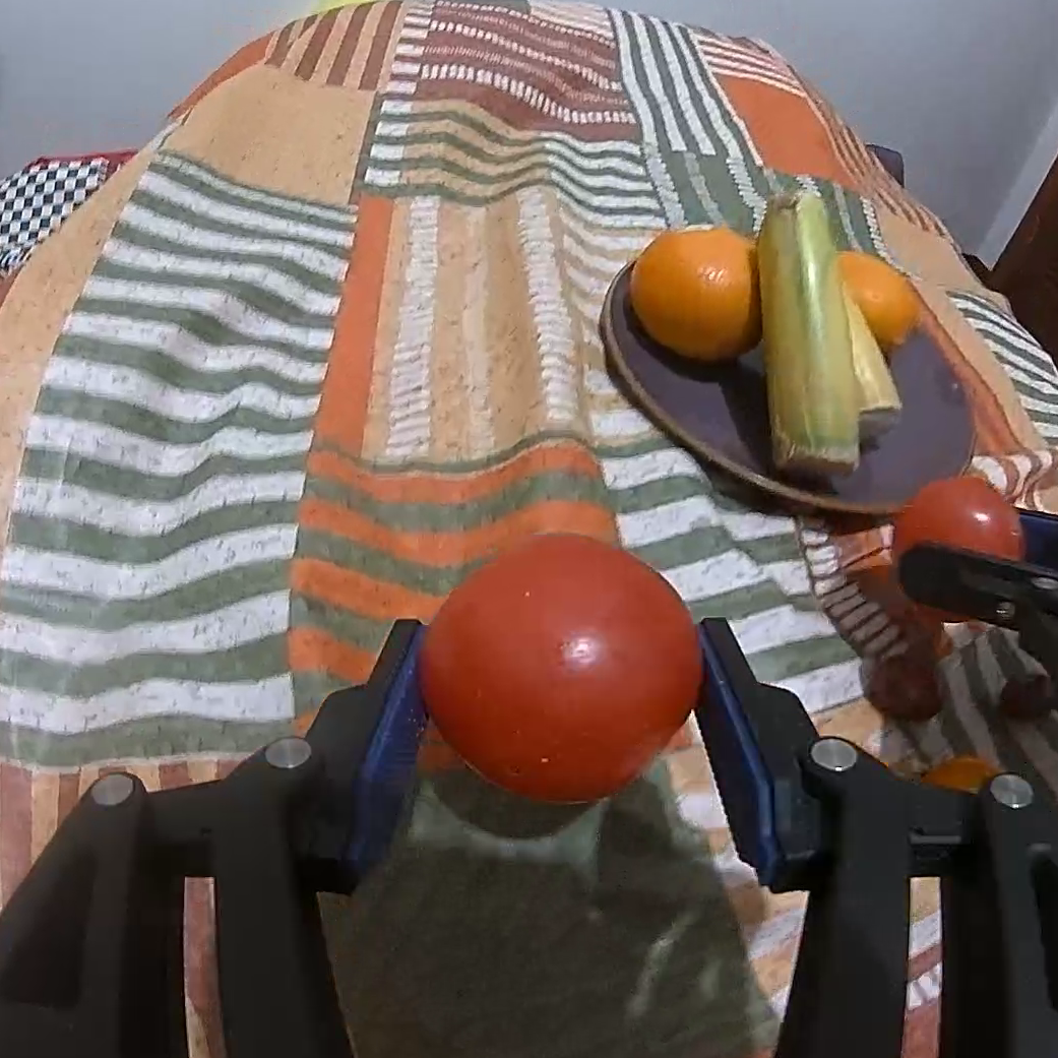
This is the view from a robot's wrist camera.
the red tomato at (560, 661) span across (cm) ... 4.3
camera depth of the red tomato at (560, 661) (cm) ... 9.0
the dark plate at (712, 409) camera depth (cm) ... 25.3
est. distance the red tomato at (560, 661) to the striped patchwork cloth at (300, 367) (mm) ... 205
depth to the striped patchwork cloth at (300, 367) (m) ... 0.246
